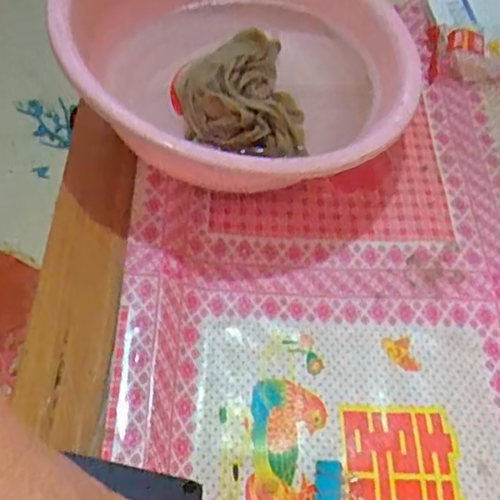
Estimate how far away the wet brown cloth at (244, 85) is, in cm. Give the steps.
Opposite edges: (170, 94), (290, 94)
Real span ≈ 11.4 cm
Apparent span = 290 − 170 = 120 px
Focal length ≈ 590 px
Distance = focal length × real span ÷ apparent span = 590 × 11.4 ÷ 120 = 56.0 cm
